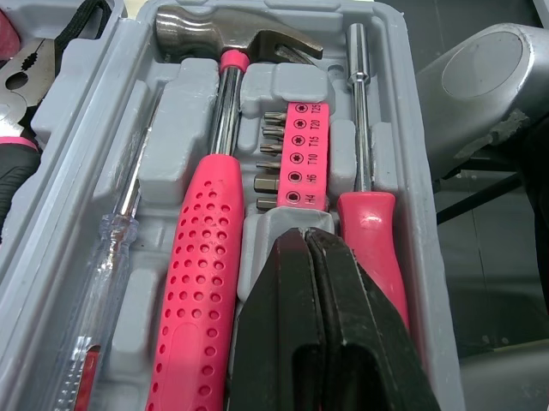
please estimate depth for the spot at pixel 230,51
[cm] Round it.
about 13 cm
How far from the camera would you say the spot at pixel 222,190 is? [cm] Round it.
about 10 cm
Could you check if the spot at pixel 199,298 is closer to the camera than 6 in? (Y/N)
Y
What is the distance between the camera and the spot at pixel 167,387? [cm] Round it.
about 8 cm
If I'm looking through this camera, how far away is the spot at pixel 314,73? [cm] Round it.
about 12 cm
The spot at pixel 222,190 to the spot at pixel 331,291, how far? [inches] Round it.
about 2 in
